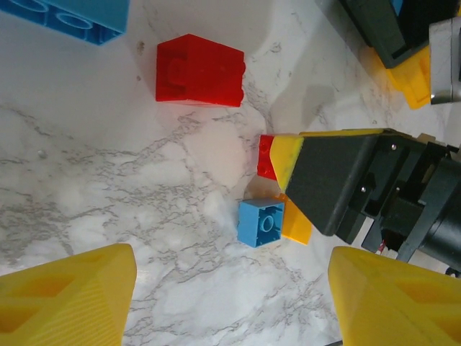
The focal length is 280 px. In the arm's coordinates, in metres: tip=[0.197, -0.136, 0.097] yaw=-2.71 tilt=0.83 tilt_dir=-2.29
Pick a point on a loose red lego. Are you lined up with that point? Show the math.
Loose red lego: pixel (199, 70)
Spot straight below the gripper: (121, 200)
Error right in the picture ≈ 0.032 m
Error up in the picture ≈ 0.069 m
Picture right, in the arm's axes = (cos(yaw), sin(yaw)) = (cos(-2.71), sin(-2.71)) = (-0.908, -0.418)
Picture up, in the arm's axes = (-sin(yaw), cos(yaw)) = (0.418, -0.908)
Move = error right * picture right + error up * picture up = 0.032 * (-0.908, -0.418) + 0.069 * (0.418, -0.908) = (0.000, -0.076) m
Goal = tip + move = (0.197, -0.136) + (0.000, -0.076) = (0.197, -0.212) m
Distance to move = sqrt(0.000^2 + (-0.076)^2) = 0.076 m
Lined up (within 0.02 m)? 0.076 >= 0.02, so no
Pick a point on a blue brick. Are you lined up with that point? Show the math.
Blue brick: pixel (68, 16)
Spot straight below the gripper: (121, 200)
Error right in the picture ≈ -0.023 m
Error up in the picture ≈ 0.087 m
Picture right, in the arm's axes = (cos(yaw), sin(yaw)) = (cos(-2.71), sin(-2.71)) = (-0.908, -0.418)
Picture up, in the arm's axes = (-sin(yaw), cos(yaw)) = (0.418, -0.908)
Move = error right * picture right + error up * picture up = -0.023 * (-0.908, -0.418) + 0.087 * (0.418, -0.908) = (0.057, -0.069) m
Goal = tip + move = (0.197, -0.136) + (0.057, -0.069) = (0.254, -0.205) m
Distance to move = sqrt(0.057^2 + (-0.069)^2) = 0.089 m
Lined up (within 0.02 m)? 0.089 >= 0.02, so no
